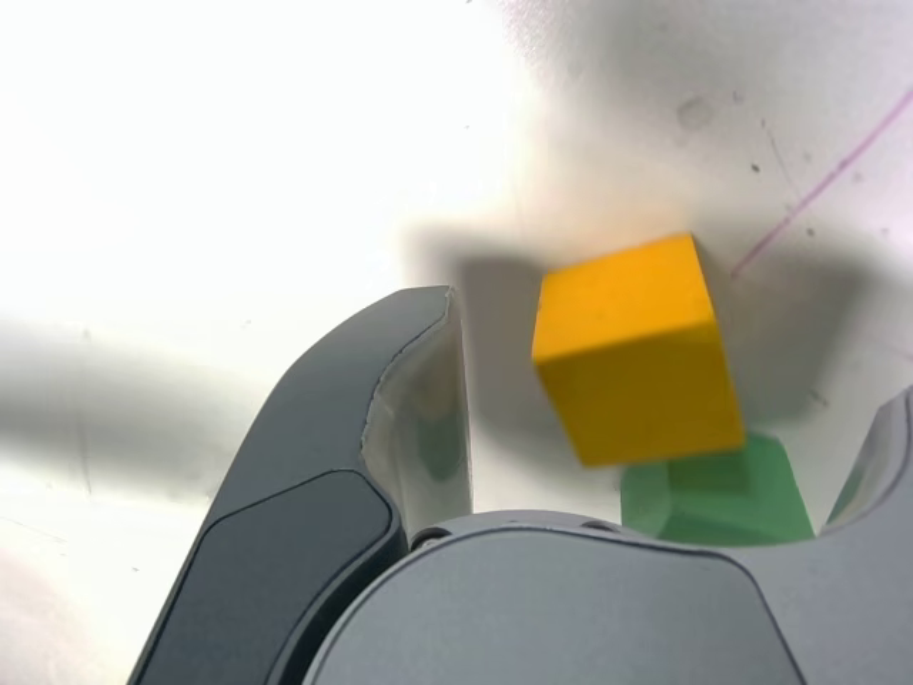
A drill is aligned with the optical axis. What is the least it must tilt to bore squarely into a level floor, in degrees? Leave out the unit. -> 39
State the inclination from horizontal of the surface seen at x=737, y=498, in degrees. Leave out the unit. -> 82
